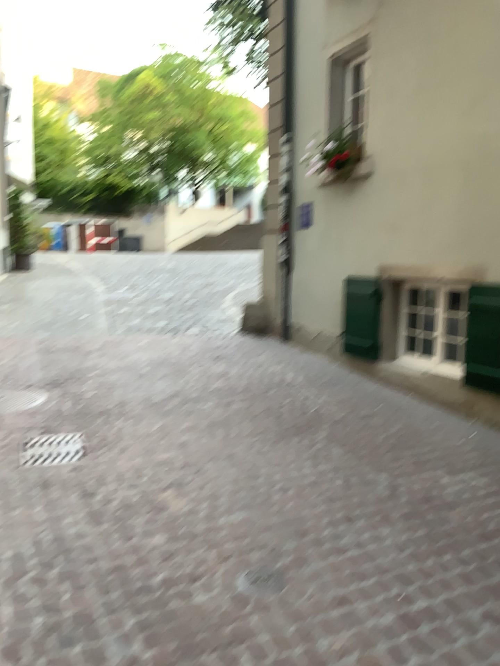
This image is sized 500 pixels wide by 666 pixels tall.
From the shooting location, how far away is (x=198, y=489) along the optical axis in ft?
10.6

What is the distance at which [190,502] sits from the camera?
3.08 m

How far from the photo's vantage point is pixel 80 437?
4.01 metres

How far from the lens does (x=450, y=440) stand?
13.2ft

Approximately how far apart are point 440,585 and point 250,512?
101cm

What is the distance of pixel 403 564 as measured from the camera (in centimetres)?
253

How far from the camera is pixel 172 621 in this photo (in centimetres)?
214

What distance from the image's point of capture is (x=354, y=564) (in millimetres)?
2531

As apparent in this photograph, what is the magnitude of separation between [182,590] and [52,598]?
52 centimetres

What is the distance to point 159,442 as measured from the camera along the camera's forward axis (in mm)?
3941

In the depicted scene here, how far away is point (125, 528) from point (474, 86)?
3962 mm

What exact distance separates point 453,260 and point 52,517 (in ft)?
11.7

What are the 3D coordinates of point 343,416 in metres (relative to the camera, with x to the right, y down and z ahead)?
(0.76, 0.70, 4.55)

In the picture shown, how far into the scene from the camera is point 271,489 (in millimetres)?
3260

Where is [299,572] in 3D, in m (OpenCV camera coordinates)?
(0.21, 1.07, 2.47)

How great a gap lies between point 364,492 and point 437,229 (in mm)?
2500

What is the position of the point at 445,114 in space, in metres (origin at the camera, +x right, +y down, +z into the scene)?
(1.58, -1.76, 4.53)
